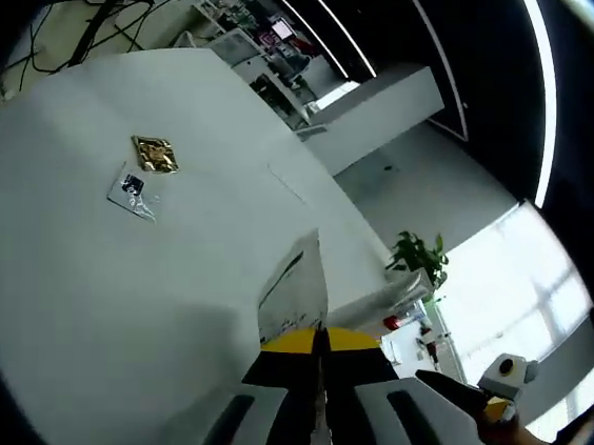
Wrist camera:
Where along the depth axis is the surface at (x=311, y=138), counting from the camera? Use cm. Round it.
286

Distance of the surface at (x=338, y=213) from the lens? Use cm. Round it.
91

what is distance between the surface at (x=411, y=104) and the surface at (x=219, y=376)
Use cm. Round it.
340

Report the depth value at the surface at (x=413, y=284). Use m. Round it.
0.18

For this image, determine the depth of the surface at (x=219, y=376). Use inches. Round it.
6

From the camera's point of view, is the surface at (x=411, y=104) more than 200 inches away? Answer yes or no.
no

